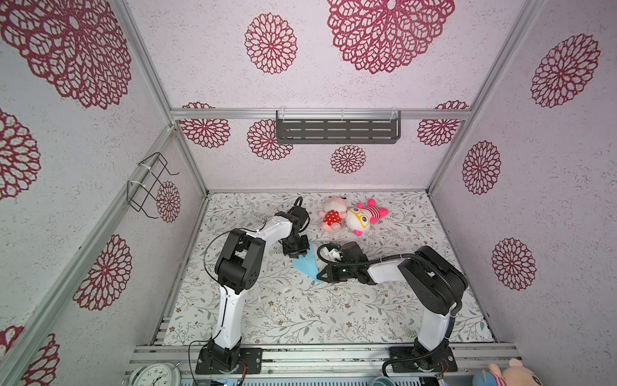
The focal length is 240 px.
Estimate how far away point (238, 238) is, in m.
0.58
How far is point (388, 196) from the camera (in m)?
1.23
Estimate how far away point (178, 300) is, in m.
0.88
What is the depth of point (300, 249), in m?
0.91
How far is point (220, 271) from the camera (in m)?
0.57
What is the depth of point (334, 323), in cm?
83.1
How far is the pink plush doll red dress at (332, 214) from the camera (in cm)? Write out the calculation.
Physical span ~ 17.5 cm
Endpoints: (324, 230), (341, 197)
Span in the image = sqrt((341 - 324)**2 + (230 - 197)**2) = 37 px
Depth = focal length * physical span / span in the image = 240 * 17.5 / 37 = 113.5 cm
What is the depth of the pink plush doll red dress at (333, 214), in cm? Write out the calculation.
Physical span ~ 10.6 cm
Endpoints: (323, 209), (343, 219)
Span in the image = sqrt((343 - 323)**2 + (219 - 209)**2) = 22 px
Depth = focal length * physical span / span in the image = 240 * 10.6 / 22 = 115.6 cm
